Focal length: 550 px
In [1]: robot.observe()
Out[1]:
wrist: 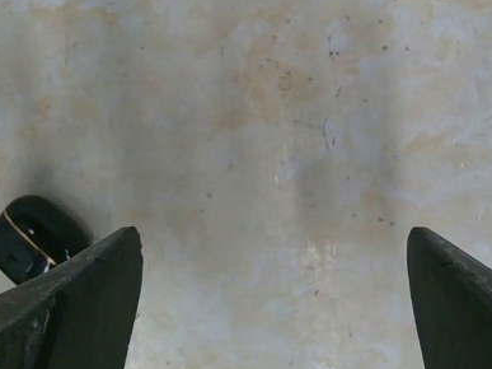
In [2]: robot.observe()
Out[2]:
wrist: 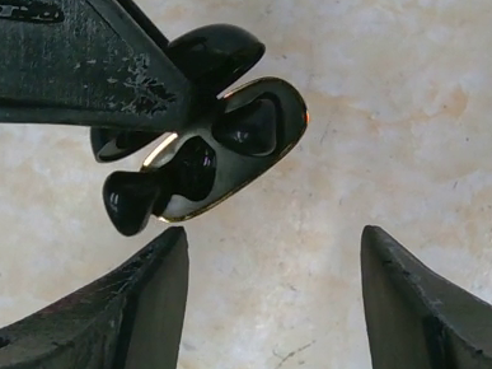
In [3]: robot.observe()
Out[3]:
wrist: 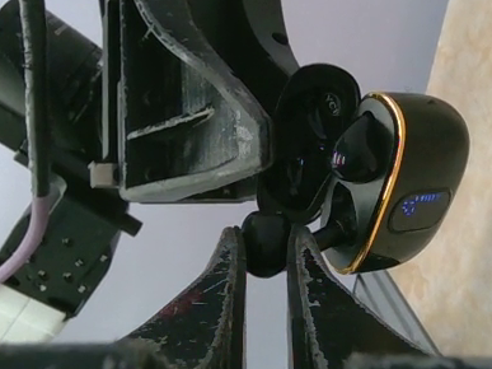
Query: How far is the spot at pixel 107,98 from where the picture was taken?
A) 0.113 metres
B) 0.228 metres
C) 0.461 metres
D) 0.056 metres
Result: B)
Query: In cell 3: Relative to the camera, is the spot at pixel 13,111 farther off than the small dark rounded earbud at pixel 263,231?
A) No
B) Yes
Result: B)
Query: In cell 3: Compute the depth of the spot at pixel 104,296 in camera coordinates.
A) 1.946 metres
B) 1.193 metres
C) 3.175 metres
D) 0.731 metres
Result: D)
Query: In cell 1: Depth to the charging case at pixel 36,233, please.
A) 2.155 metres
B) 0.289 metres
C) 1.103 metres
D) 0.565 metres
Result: B)
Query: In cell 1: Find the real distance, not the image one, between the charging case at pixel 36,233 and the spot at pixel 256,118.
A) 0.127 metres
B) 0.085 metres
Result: A)
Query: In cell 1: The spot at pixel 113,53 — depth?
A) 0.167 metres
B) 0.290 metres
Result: B)
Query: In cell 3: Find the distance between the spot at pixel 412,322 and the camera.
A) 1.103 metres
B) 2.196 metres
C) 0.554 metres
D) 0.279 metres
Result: C)
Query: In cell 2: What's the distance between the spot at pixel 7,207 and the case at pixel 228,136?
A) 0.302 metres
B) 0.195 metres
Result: A)
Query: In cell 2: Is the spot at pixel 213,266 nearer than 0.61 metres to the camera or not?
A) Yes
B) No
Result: A)
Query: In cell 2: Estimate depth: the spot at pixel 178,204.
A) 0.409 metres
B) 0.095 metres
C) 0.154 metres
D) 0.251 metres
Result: C)
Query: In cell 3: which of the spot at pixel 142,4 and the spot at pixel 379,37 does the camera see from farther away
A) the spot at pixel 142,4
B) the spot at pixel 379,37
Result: B)
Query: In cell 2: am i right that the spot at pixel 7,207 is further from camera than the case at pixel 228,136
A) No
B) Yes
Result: B)
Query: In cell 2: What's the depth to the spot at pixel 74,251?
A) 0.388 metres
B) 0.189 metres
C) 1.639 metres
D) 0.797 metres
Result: A)
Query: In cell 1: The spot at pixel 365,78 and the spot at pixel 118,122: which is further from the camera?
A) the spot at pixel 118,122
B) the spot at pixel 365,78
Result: A)
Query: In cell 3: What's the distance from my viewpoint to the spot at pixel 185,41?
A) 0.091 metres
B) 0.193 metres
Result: B)
